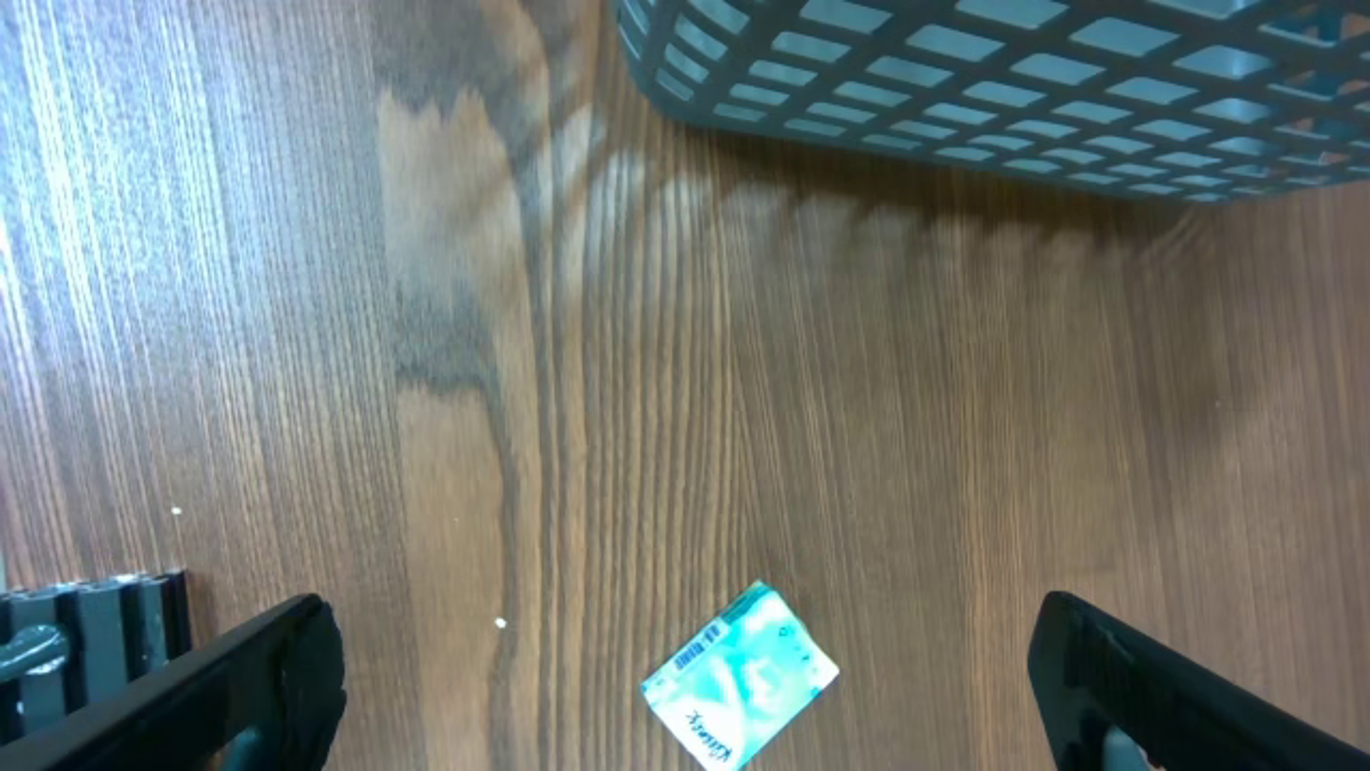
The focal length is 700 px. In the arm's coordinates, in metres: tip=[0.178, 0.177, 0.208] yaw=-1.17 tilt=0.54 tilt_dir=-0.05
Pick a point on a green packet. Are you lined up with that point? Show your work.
Green packet: pixel (750, 673)
Where the gripper would land: (555, 473)
Gap right in the image ≈ 0.085 m
Gap up in the image ≈ -0.087 m
Image right, in the arm's axes = (cos(yaw), sin(yaw)) = (cos(-1.17), sin(-1.17)) = (0.390, -0.921)
Image up, in the arm's axes = (-sin(yaw), cos(yaw)) = (0.921, 0.390)
Move = gap right · image right + gap up · image up = 0.085 · (0.390, -0.921) + (-0.087) · (0.921, 0.390) = (-0.047, -0.112) m
Goal = tip + move = (0.178, 0.177) + (-0.047, -0.112) = (0.131, 0.065) m
Distance to move = √((-0.047)² + (-0.112)²) = 0.121 m
Lined up (within 0.02 m)? 0.121 ≥ 0.02, so no
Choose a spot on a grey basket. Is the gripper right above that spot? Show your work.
Grey basket: pixel (1191, 99)
Where the gripper would land: (555, 473)
Gap right in the image ≈ 0.185 m
Gap up in the image ≈ 0.131 m
Image right, in the arm's axes = (cos(yaw), sin(yaw)) = (cos(-1.17), sin(-1.17)) = (0.390, -0.921)
Image up, in the arm's axes = (-sin(yaw), cos(yaw)) = (0.921, 0.390)
Move = gap right · image right + gap up · image up = 0.185 · (0.390, -0.921) + 0.131 · (0.921, 0.390) = (0.193, -0.119) m
Goal = tip + move = (0.178, 0.177) + (0.193, -0.119) = (0.371, 0.058) m
Distance to move = √(0.193² + (-0.119)²) = 0.227 m
Lined up (within 0.02 m)? 0.227 ≥ 0.02, so no
